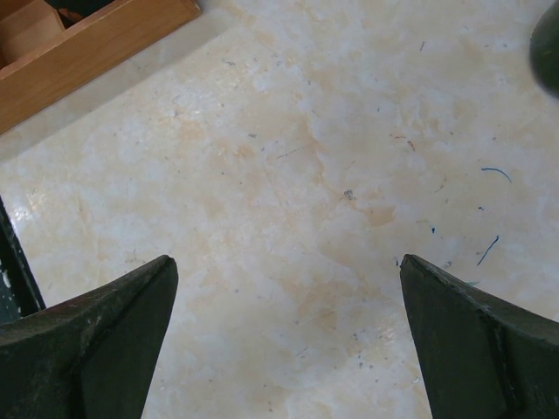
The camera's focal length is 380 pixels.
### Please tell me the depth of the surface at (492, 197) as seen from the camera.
about 10.0 inches

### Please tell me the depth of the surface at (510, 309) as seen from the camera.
about 3.5 inches

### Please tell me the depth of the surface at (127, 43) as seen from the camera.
about 11.9 inches

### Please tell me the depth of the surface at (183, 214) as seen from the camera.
about 11.8 inches

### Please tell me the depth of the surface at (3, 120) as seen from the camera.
about 12.6 inches

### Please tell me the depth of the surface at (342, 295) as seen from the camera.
about 10.7 inches

